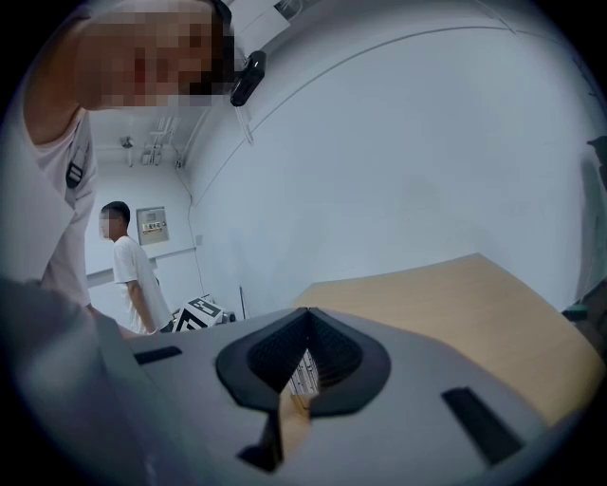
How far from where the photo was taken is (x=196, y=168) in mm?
1635

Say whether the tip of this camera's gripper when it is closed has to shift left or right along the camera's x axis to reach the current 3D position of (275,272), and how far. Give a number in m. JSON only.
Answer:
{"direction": "left", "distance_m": 0.249}

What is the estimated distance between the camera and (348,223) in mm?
777

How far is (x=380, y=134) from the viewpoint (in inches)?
22.96

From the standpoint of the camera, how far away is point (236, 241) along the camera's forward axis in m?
1.348

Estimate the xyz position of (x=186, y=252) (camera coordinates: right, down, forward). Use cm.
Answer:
(-177.9, 17.2, 175.5)

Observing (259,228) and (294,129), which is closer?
(294,129)

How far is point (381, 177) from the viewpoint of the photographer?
0.638 m

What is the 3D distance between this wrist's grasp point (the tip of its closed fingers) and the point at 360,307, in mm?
508

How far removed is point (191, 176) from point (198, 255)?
1260 mm

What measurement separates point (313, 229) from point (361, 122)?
2.211 feet

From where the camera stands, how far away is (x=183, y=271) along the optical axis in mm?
1674

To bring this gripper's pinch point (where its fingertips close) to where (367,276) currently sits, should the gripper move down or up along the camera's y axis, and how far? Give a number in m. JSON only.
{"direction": "down", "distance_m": 0.154}

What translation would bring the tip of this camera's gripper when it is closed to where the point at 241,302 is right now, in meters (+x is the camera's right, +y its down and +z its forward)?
(-0.773, 0.686, 1.442)

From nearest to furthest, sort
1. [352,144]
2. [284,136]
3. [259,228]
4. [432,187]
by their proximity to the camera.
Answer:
[432,187] → [352,144] → [284,136] → [259,228]

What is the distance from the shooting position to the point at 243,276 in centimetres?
141.1

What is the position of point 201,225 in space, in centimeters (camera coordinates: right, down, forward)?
(-149.5, -21.3, 176.9)

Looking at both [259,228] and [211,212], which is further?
[211,212]

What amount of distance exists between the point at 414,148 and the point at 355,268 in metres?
0.705

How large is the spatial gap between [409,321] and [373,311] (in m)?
0.136

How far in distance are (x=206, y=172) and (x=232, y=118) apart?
75.1 centimetres

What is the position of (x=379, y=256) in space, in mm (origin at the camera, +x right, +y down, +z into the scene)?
(392, 88, 721)

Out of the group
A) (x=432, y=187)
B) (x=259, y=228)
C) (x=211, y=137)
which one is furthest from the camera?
(x=211, y=137)

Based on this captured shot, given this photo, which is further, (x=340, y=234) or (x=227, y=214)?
(x=227, y=214)

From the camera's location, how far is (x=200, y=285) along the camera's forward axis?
182.4 centimetres

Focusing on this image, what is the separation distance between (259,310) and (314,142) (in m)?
1.574

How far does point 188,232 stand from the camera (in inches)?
71.37
